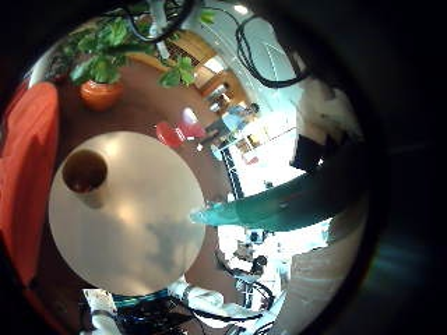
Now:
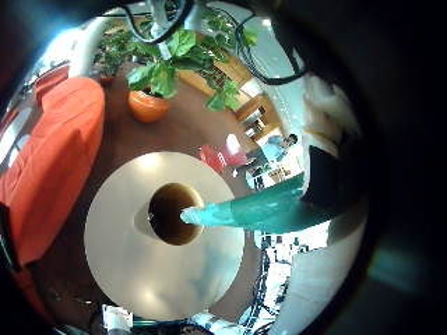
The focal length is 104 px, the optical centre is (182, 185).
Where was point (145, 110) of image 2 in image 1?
[99, 99]
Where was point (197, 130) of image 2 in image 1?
[156, 109]
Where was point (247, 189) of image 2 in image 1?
[215, 161]
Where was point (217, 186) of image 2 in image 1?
[166, 157]
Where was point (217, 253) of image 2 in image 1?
[174, 219]
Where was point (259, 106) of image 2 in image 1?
[223, 82]
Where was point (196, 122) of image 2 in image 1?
[154, 101]
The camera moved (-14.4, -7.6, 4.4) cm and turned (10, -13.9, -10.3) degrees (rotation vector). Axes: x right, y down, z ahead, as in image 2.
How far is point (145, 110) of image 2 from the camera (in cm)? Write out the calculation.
Same point in image 1: (99, 99)
Lens distortion: too large to triangulate
Depth by eye: about 121.7 cm
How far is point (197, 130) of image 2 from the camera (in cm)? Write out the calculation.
Same point in image 1: (156, 109)
Lens distortion: too large to triangulate
Depth by eye: about 236.7 cm
